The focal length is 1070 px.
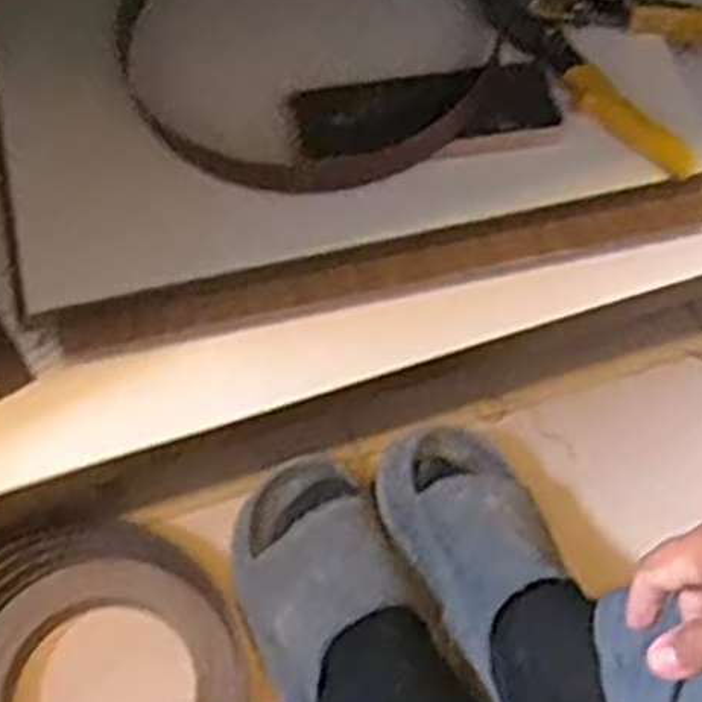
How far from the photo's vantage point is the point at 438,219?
0.72 m

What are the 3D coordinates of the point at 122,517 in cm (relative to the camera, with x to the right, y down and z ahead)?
(-16.1, 11.7, 74.6)

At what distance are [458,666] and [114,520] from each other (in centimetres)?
25.7

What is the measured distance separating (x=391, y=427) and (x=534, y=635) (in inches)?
8.88

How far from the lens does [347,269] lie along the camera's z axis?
717 mm

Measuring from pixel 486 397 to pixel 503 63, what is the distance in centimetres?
25.1

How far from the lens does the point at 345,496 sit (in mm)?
723

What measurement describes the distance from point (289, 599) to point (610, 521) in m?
0.26

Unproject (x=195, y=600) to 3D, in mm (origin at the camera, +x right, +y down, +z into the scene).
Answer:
(-105, 169, 715)

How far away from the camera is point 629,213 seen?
0.71 metres

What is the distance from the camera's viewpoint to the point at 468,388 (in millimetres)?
831

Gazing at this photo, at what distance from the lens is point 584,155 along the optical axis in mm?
722

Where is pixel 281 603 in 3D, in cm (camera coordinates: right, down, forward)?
(-4.5, 16.4, 68.8)

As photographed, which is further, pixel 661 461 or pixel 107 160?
pixel 661 461

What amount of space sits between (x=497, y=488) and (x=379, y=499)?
0.276 feet

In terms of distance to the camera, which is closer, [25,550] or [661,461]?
[25,550]

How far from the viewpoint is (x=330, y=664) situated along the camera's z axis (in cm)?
65.5

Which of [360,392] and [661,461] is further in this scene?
[661,461]

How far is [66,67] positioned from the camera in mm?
744

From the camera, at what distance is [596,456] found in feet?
2.67

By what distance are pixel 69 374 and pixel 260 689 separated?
0.25 metres
